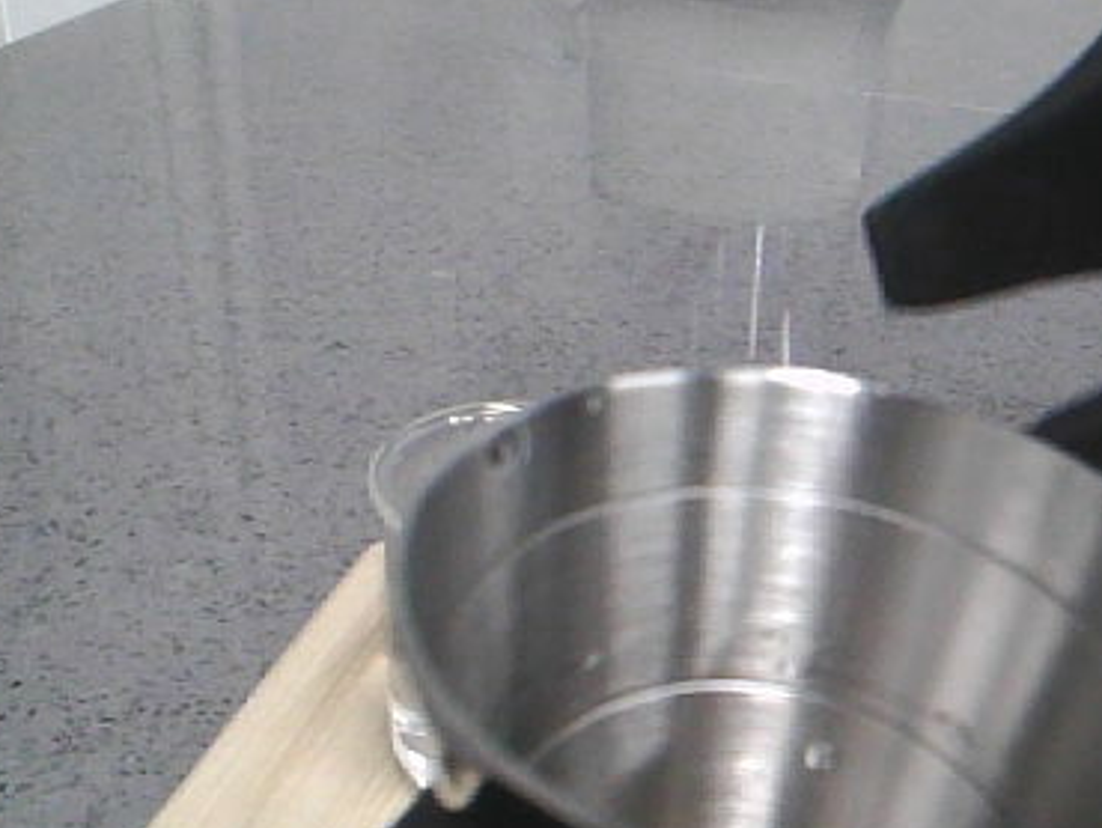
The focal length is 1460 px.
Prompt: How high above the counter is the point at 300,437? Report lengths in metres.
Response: About 0.000 m

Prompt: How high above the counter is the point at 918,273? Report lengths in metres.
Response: About 0.106 m

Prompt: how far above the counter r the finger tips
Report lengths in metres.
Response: About 0.132 m

